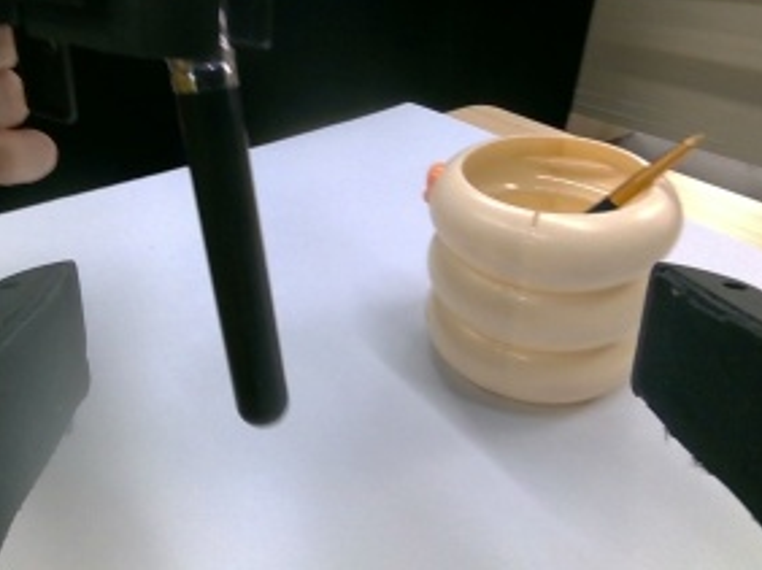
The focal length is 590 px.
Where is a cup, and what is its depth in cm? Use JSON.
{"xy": [541, 266], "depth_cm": 22.5}
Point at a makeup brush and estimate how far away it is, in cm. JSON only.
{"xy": [644, 176], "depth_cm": 23.5}
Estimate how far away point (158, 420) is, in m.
0.283
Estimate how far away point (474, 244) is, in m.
0.239
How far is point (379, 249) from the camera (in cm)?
39.2
